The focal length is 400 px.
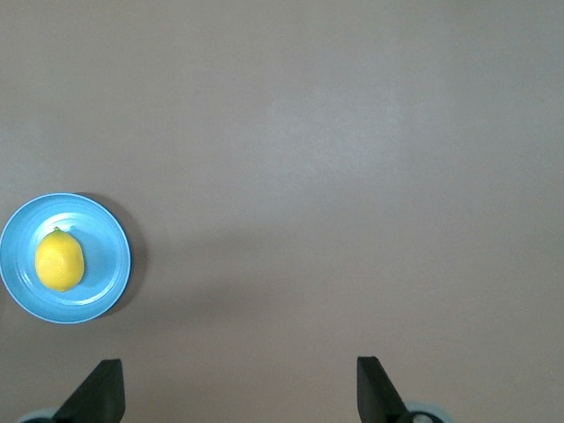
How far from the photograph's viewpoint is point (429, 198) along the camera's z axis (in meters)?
0.613

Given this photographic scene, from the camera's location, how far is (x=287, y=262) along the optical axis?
613 mm

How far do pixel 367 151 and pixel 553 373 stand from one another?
0.465m

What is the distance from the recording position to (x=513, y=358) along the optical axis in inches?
25.09

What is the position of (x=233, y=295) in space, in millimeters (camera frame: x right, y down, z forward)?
(-75, 130, 615)

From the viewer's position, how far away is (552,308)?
633mm

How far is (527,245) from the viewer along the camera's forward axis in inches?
24.57

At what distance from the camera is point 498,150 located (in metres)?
0.611

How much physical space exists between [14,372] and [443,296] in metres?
0.692

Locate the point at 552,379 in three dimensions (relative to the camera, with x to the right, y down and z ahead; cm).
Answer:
(43.2, 26.9, 64.2)

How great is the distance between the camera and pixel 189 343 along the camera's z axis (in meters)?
0.618

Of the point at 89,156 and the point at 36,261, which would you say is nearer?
the point at 36,261

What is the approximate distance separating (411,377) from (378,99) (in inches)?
17.25

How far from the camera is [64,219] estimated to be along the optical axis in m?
0.589

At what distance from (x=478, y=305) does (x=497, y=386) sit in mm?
139

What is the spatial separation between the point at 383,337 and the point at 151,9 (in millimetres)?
610

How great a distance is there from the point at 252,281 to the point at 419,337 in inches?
10.96

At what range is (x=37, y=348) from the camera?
0.611 meters

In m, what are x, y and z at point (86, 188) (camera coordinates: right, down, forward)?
(-0.298, -0.035, 0.595)

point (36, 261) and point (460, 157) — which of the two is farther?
point (460, 157)
